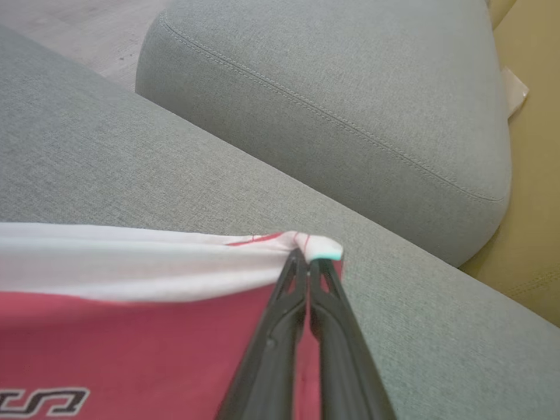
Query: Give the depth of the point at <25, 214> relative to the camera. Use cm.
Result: 15.6 cm.
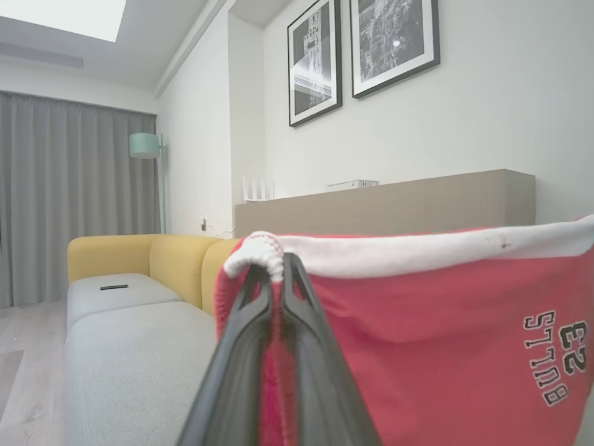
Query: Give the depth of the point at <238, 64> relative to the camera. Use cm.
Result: 205.0 cm.
